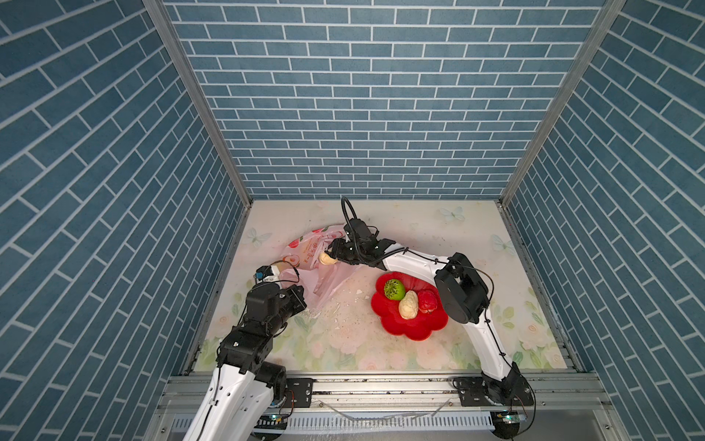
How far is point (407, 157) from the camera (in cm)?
109.3
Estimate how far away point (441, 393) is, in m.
0.768
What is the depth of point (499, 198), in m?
1.277
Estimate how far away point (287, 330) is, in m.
0.869
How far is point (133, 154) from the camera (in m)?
0.652
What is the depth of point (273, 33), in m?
0.767
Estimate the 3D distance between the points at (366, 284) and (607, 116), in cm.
86.9
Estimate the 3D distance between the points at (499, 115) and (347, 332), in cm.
91.1
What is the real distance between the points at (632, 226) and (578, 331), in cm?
38.2
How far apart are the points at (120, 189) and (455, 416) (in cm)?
100.3
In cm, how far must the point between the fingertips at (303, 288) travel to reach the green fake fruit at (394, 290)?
29.4
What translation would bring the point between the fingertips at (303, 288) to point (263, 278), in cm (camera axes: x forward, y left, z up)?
-11.4, 7.2, 5.1
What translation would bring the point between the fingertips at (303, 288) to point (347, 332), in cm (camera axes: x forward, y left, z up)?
8.3, -12.2, -15.8
